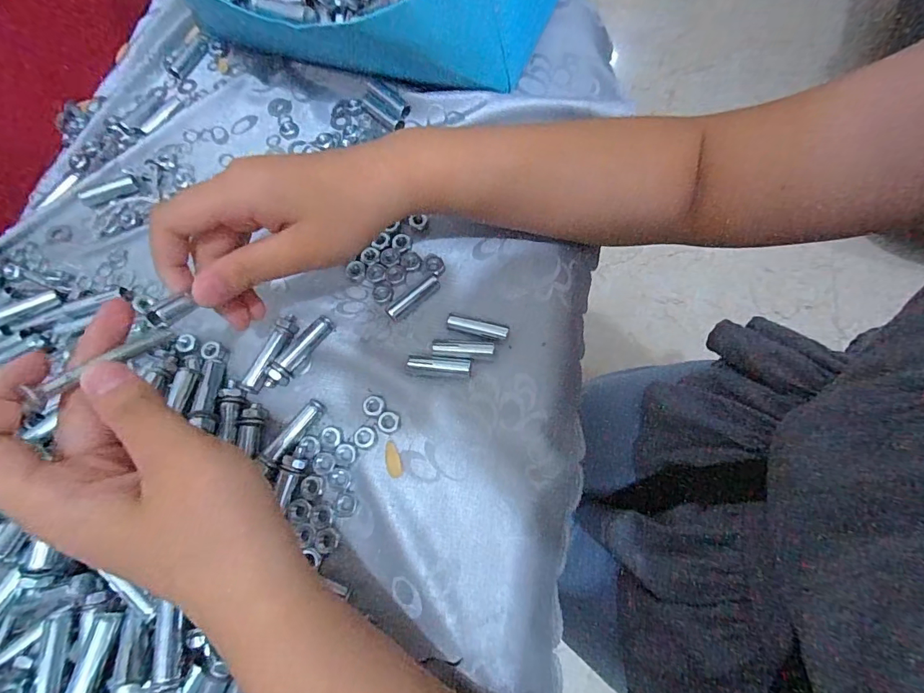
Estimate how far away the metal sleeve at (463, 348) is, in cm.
27.7
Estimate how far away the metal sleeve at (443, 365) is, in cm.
27.3
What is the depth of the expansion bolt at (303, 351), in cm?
28.0
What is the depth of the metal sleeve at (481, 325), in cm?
28.0
